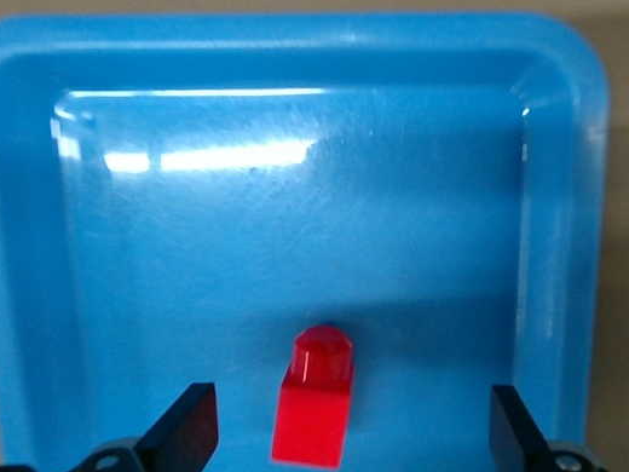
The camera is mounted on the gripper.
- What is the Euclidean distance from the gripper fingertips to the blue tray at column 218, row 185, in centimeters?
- ~11.8cm
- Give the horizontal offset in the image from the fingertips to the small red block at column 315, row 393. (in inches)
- 0.7in left
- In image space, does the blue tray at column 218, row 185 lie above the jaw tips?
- yes
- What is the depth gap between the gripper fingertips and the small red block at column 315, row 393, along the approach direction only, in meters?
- ~0.034m
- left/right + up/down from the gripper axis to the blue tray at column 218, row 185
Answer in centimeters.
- 6.5cm left, 8.1cm up
